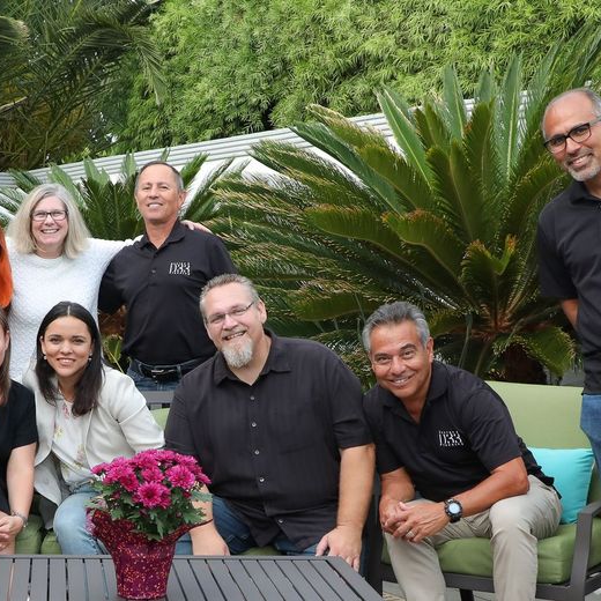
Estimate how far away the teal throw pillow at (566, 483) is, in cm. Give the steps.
Endpoints: (561, 448), (561, 523)
True span ≈ 27.0 cm
Apparent span = 523 - 448 = 75 px
Focal length ≈ 1180 px
Distance = focal length · true span / apparent span = 1180 · 27.0 / 75 = 424.8 cm
